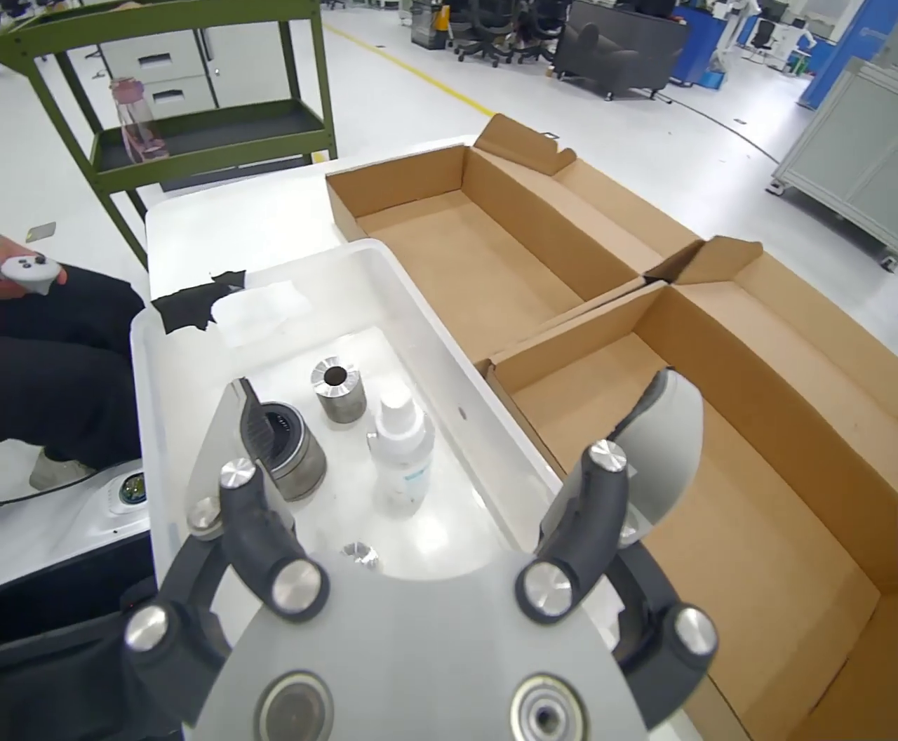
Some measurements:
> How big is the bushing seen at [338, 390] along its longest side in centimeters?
6.0 cm
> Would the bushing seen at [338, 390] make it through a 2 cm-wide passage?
no
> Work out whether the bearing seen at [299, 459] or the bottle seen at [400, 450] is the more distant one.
the bearing
